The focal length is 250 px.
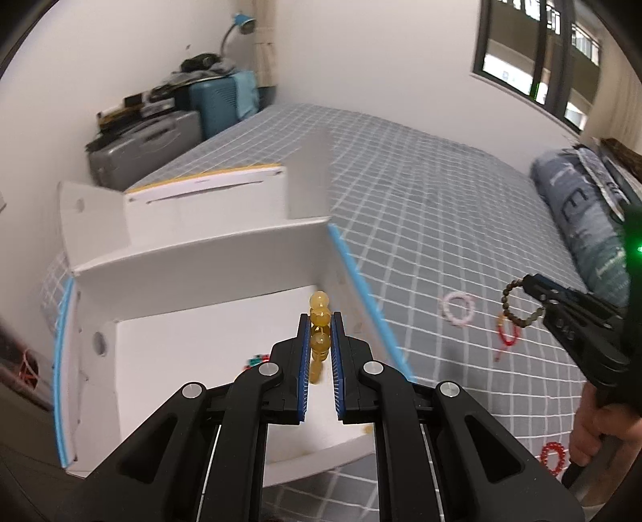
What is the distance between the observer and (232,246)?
0.838 ft

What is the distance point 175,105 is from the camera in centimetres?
72.1

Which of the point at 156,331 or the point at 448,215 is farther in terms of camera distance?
the point at 448,215

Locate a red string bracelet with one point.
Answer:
(508, 332)

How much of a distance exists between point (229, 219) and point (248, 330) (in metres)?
0.24

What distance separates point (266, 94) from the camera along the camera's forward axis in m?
1.11

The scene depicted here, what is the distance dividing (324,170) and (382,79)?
1.01 m

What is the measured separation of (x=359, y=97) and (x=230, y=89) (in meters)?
0.61

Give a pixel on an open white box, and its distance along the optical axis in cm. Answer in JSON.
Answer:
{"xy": [193, 257], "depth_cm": 24.6}

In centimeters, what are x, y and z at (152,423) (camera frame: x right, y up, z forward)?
(-4.6, -4.4, 4.5)

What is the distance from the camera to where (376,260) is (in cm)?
42.3

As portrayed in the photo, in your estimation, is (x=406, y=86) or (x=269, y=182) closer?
(x=269, y=182)

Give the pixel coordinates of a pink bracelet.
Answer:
[458, 308]

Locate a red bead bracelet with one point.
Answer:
[554, 458]

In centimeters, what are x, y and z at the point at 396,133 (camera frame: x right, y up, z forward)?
(33.8, 57.0, 93.5)

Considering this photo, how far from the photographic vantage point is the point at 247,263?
0.925ft

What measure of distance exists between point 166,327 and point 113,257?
0.409 ft

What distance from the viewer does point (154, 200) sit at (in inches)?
15.31

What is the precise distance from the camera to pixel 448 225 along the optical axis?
0.55 meters

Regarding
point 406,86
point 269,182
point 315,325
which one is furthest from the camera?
point 406,86

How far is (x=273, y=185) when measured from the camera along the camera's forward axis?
46.6 centimetres
